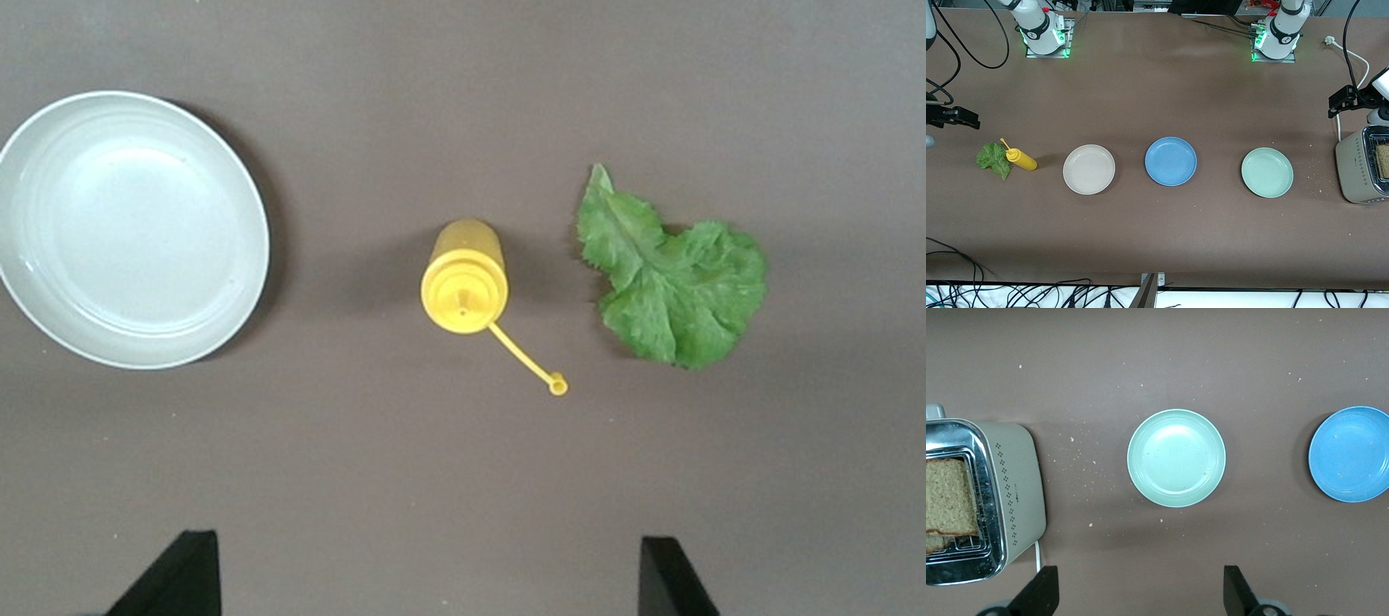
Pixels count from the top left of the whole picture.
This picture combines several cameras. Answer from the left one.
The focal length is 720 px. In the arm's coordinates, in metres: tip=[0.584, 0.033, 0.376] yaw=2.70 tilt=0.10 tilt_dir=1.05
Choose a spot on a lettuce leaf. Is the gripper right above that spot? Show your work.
Lettuce leaf: pixel (674, 278)
Where the gripper would land: (462, 312)
Error right in the picture ≈ 0.152 m
Error up in the picture ≈ -0.012 m (measured parallel to the ground, though from here the point appears above the landing spot)
Picture right, in the arm's axes = (cos(yaw), sin(yaw)) = (cos(2.70), sin(2.70)) = (-0.904, 0.427)
Picture up, in the arm's axes = (-sin(yaw), cos(yaw)) = (-0.427, -0.904)
Move = error right * picture right + error up * picture up = 0.152 * (-0.904, 0.427) + (-0.012) * (-0.427, -0.904) = (-0.132, 0.076) m
Target = tip + move = (0.584, 0.033) + (-0.132, 0.076) = (0.452, 0.109) m
Distance to move = sqrt((-0.132)^2 + 0.076^2) = 0.152 m
Lined up (within 0.02 m)? 0.152 >= 0.02, so no
